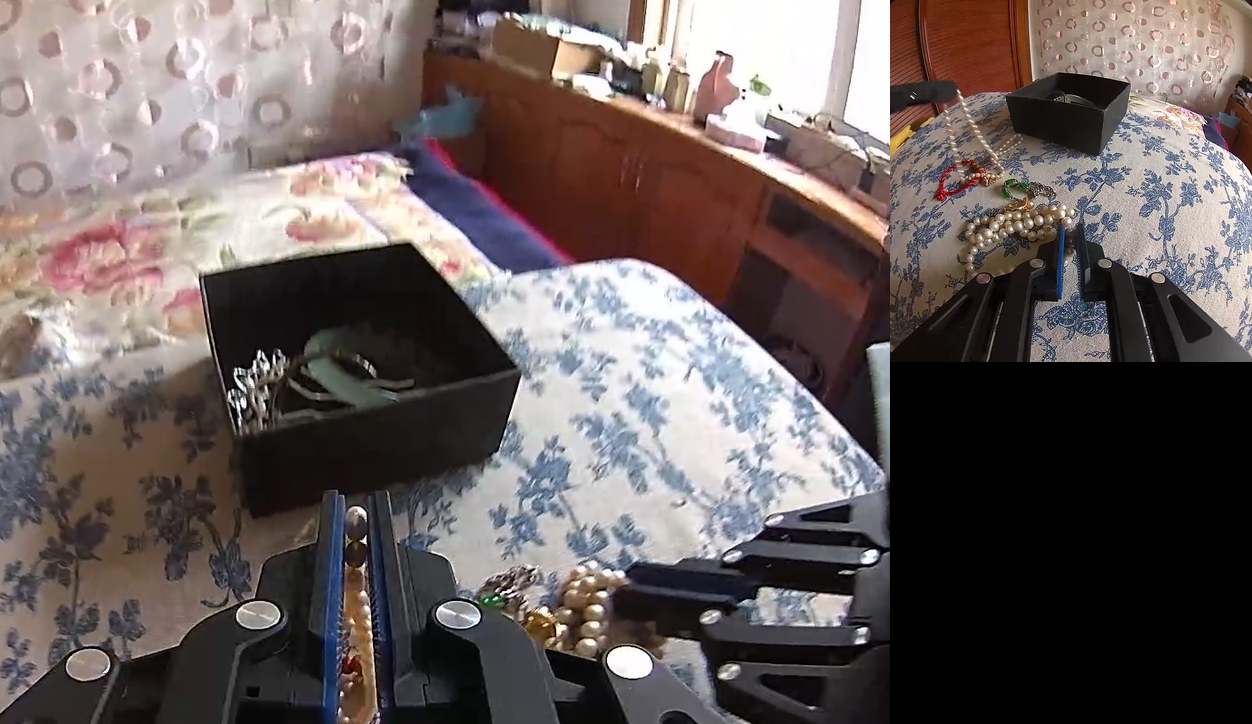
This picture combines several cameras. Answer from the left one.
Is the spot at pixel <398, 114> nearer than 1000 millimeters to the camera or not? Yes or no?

no

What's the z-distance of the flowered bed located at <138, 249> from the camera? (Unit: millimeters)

955 millimeters or so.

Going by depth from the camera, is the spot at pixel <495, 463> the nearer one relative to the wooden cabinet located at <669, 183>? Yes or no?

yes

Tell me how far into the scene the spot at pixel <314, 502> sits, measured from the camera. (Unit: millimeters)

Approximately 237 millimeters.

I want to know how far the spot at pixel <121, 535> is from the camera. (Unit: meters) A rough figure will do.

0.21 meters.

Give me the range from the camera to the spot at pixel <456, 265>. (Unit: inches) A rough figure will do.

40 inches or so.

